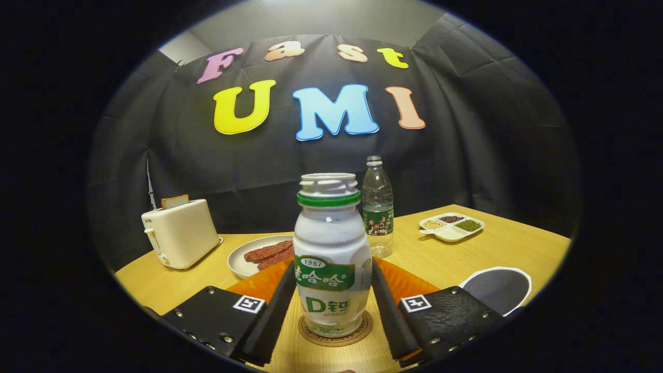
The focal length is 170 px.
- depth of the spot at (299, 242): 100 mm
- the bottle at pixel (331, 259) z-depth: 91 mm
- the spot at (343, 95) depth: 649 mm
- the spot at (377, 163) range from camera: 327 mm
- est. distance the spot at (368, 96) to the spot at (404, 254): 753 mm
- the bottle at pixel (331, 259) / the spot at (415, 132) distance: 819 mm
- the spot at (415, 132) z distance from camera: 708 mm
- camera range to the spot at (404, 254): 333 mm
